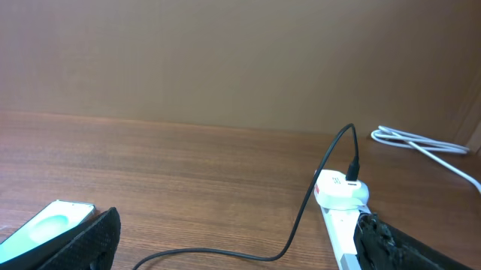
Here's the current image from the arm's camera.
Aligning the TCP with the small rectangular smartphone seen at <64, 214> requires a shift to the left.
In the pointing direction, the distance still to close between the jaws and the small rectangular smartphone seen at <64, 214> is 17.9 centimetres.
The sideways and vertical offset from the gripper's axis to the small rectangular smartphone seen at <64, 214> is 23.7 centimetres to the left and 16.3 centimetres down.
